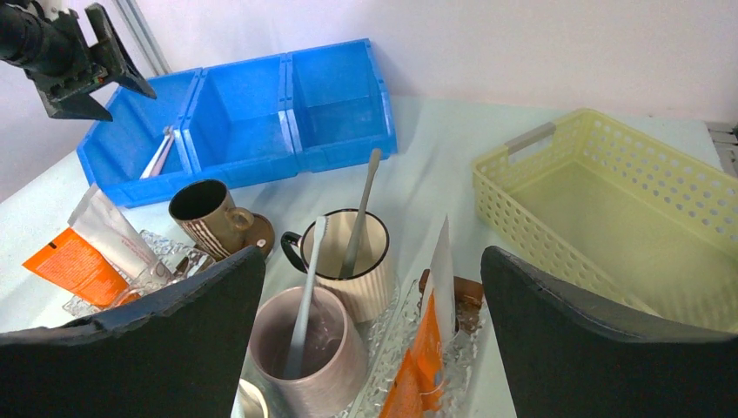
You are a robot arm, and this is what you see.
How far does the orange toothpaste tube at (x=68, y=261) extend at its longest?
=> 77 mm.
depth from camera for the white tube at (x=98, y=222)
=> About 327 mm from the camera.
depth of the orange toothpaste tube at (x=68, y=261)
=> Estimated at 312 mm.
How far off is the cream mug at (x=365, y=289) from whoever took this picture?
=> The camera is 356 mm from the cream mug at (x=365, y=289).
